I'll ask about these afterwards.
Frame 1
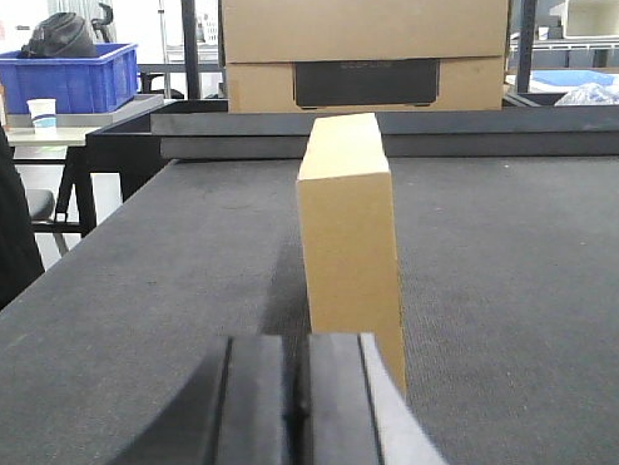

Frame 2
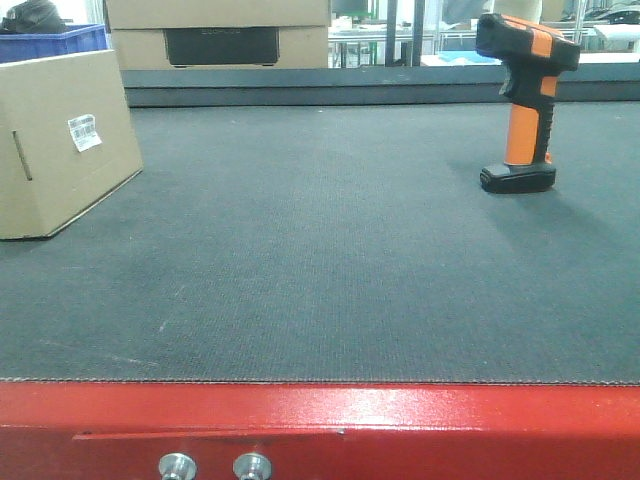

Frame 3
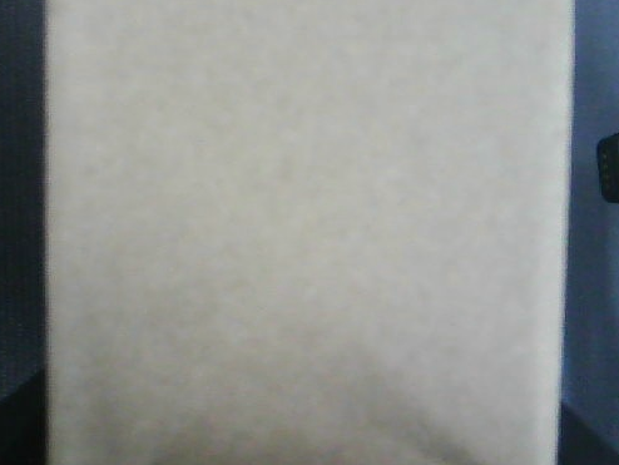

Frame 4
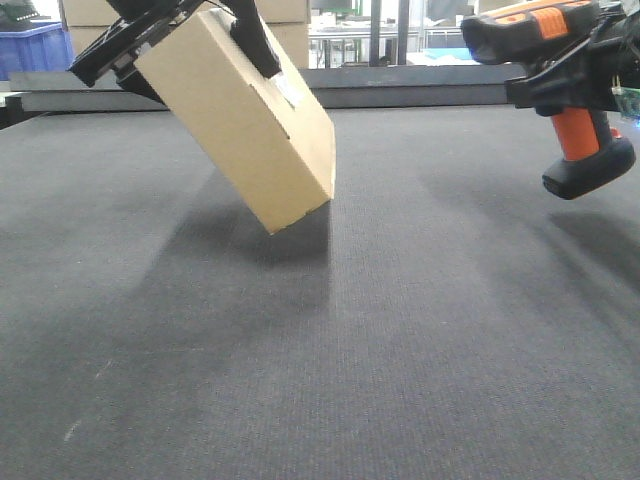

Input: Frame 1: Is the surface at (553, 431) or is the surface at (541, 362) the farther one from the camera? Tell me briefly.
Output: That's the surface at (541, 362).
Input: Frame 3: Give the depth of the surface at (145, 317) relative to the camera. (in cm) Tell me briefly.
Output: About 6.8 cm from the camera.
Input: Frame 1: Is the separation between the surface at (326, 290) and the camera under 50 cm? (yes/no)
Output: yes
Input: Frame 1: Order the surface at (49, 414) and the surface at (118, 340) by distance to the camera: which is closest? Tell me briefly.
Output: Going with the surface at (49, 414).
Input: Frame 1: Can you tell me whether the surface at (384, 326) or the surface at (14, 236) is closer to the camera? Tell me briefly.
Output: That would be the surface at (384, 326).
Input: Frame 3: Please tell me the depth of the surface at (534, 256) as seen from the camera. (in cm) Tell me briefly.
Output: Maybe 7.0 cm.
